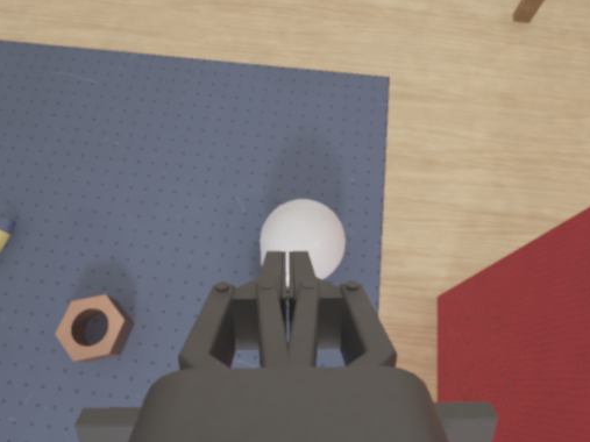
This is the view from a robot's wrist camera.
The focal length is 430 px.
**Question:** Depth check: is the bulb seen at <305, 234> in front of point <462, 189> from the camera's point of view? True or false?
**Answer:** true

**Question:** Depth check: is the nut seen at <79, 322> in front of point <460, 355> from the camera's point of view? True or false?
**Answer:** true

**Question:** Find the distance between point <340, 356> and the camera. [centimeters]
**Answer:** 29.5 centimeters from the camera.

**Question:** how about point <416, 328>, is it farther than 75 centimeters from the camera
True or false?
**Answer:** true

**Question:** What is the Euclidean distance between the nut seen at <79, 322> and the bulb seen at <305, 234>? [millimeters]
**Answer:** The distance is about 165 millimeters.

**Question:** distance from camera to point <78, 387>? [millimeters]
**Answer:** Depth: 288 millimeters.

